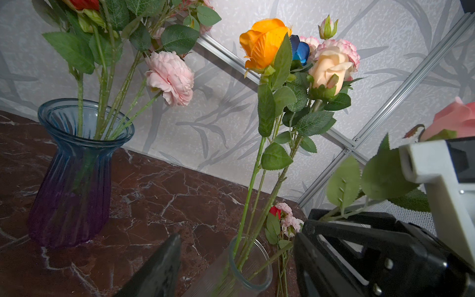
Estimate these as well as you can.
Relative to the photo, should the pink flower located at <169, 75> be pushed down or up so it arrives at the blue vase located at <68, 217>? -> down
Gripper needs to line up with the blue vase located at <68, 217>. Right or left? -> left
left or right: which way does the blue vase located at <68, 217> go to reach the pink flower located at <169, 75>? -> right
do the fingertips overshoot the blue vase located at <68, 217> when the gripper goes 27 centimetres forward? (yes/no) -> yes
